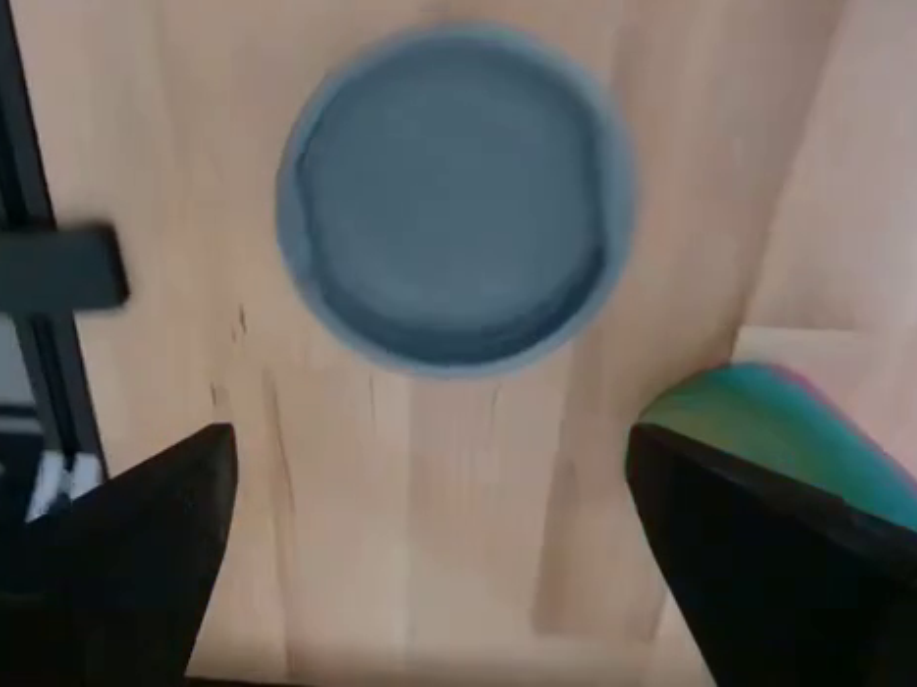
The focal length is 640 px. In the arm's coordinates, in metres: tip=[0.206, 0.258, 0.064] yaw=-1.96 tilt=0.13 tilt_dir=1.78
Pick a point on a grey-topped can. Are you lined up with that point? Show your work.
Grey-topped can: at (456, 197)
Spot straight below the gripper: (450, 288)
Gap right in the image ~ 0.001 m
Gap up in the image ~ 0.025 m
Image right, in the arm's axes = (cos(yaw), sin(yaw)) = (cos(-1.96), sin(-1.96)) = (-0.379, -0.925)
Image up, in the arm's axes = (-sin(yaw), cos(yaw)) = (0.925, -0.379)
Move = gap right * image right + gap up * image up = 0.001 * (-0.379, -0.925) + 0.025 * (0.925, -0.379) = (0.023, -0.010) m
Goal = tip + move = (0.206, 0.258) + (0.023, -0.010) = (0.229, 0.248) m
Length of the move = sqrt(0.023**2 + (-0.010)**2) = 0.025 m
Lined up (within 0.02 m)? 0.025 >= 0.02, so no
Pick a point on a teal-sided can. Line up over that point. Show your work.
Teal-sided can: at (800, 454)
Spot straight below the gripper: (450, 288)
Gap right in the image ~ 0.079 m
Gap up in the image ~ -0.021 m
Image right, in the arm's axes = (cos(yaw), sin(yaw)) = (cos(-1.96), sin(-1.96)) = (-0.379, -0.925)
Image up, in the arm's axes = (-sin(yaw), cos(yaw)) = (0.925, -0.379)
Move = gap right * image right + gap up * image up = 0.079 * (-0.379, -0.925) + (-0.021) * (0.925, -0.379) = (-0.049, -0.065) m
Goal = tip + move = (0.206, 0.258) + (-0.049, -0.065) = (0.157, 0.193) m
Length of the move = sqrt((-0.049)**2 + (-0.065)**2) = 0.081 m
Lined up before moving (within 0.02 m)? 0.081 >= 0.02, so no
